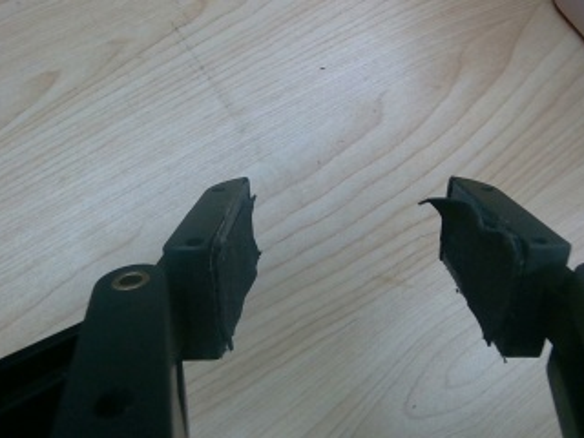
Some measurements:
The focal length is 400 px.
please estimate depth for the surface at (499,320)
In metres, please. 0.081 m
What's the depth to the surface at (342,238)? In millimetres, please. 183 mm
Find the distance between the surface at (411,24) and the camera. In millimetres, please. 209 mm
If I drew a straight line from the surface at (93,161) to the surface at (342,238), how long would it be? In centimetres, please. 12.3 cm
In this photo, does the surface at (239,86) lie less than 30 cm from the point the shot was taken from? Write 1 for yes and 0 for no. 1
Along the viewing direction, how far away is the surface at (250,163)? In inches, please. 7.6 in
